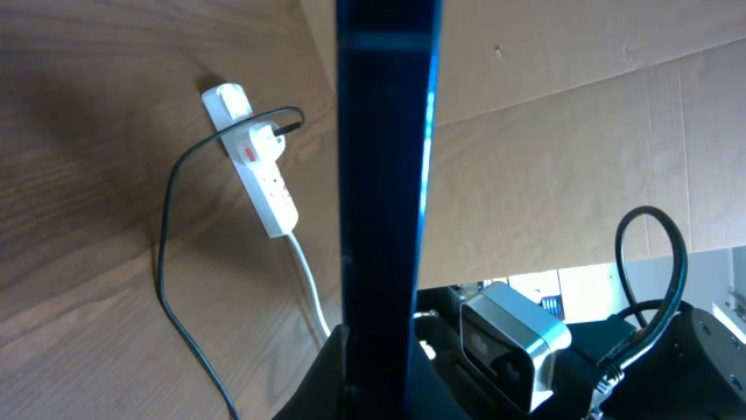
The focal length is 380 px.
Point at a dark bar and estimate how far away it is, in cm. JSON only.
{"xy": [387, 29], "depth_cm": 4.2}
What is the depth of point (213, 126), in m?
0.47
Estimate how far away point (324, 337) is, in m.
0.60
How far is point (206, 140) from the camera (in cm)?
44.5
